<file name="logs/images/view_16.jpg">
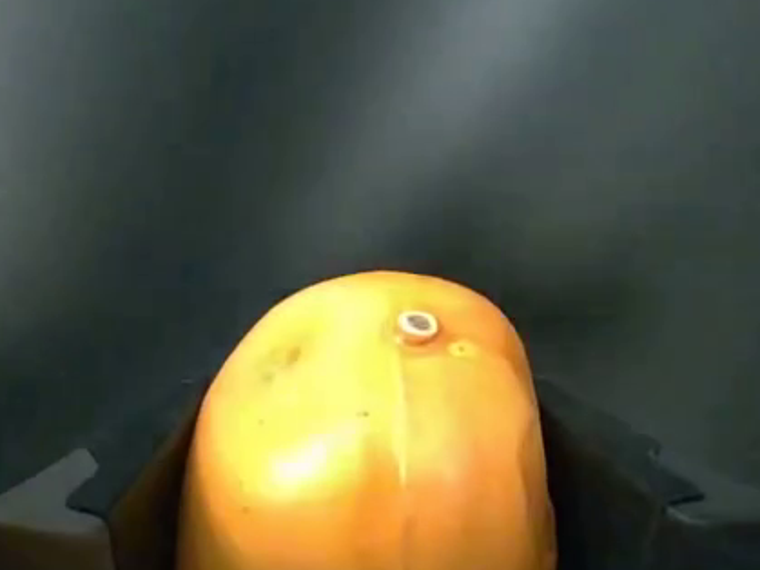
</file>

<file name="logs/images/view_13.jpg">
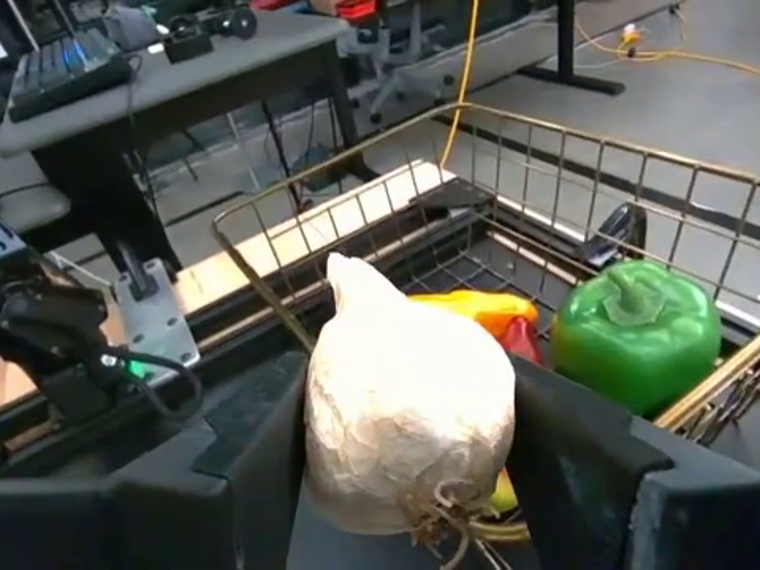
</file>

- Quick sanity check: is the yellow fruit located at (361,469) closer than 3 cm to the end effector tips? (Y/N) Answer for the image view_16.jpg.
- N
